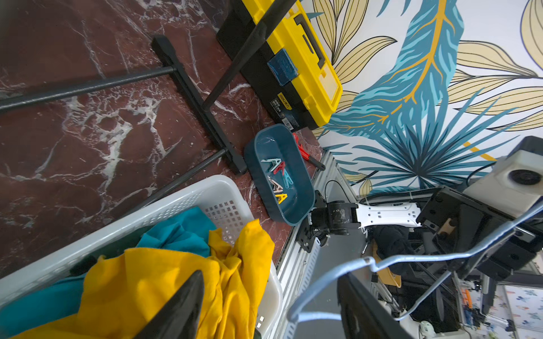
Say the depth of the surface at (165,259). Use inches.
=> roughly 8.2 in
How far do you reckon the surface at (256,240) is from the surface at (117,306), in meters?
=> roughly 0.179 m
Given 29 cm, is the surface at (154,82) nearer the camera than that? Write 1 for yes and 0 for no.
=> 0
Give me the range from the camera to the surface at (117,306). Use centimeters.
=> roughly 20.3 cm
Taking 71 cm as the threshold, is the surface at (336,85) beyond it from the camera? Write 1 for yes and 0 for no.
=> 0
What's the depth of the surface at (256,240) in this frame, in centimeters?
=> roughly 30.9 cm
